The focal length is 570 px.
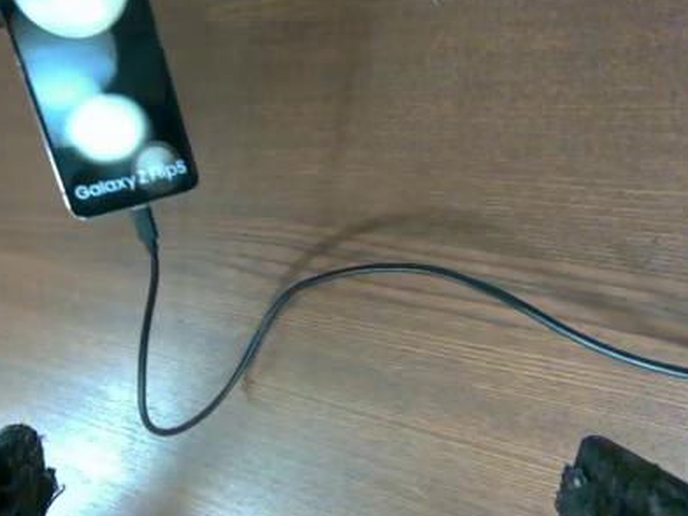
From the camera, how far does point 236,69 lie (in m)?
0.37

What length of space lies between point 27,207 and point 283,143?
0.26 m

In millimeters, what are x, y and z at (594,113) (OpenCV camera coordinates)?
(119, -69, 277)

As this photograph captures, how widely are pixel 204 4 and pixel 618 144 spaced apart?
273 millimetres

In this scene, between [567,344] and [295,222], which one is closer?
[567,344]

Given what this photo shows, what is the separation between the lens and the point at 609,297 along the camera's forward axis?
27.8cm

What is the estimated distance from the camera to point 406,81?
317 millimetres

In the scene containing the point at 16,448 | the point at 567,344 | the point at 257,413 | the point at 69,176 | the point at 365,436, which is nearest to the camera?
the point at 16,448

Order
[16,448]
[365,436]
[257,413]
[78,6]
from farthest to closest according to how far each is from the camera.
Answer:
[257,413]
[365,436]
[78,6]
[16,448]

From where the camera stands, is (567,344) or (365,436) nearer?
(567,344)

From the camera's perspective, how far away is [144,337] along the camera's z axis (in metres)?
0.41

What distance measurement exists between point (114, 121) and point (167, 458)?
10.85 inches

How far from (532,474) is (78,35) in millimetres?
308

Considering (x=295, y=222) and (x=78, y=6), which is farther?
(x=295, y=222)

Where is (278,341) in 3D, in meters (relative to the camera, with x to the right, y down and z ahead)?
(-0.043, 0.053, 0.363)

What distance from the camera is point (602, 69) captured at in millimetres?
274

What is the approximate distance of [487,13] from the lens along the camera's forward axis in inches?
11.64

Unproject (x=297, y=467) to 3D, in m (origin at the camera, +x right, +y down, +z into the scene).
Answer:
(-0.030, 0.133, 0.362)

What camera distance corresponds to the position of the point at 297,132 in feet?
1.15

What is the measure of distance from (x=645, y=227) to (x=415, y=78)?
0.14 m

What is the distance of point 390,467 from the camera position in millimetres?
333

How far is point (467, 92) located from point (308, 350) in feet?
0.58

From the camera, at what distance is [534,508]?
0.30m
